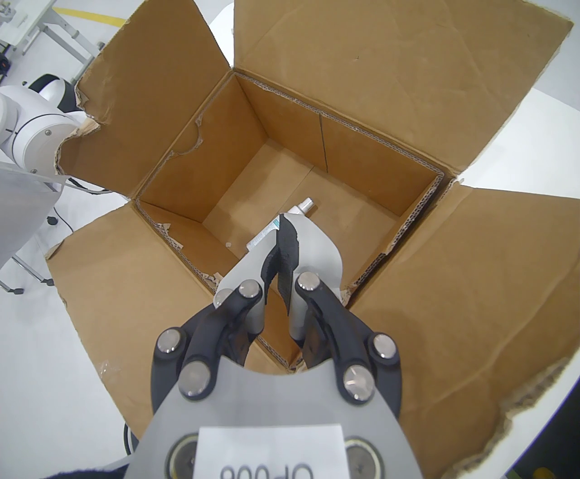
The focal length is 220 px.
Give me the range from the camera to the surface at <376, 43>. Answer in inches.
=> approx. 6.7 in
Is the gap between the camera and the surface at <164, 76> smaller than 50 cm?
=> yes
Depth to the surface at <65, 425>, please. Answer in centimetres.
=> approx. 117.4 cm
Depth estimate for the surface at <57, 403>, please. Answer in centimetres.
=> approx. 121.8 cm
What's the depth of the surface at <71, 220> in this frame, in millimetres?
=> approx. 1493 mm
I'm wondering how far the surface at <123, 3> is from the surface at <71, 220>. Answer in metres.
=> approx. 2.247 m
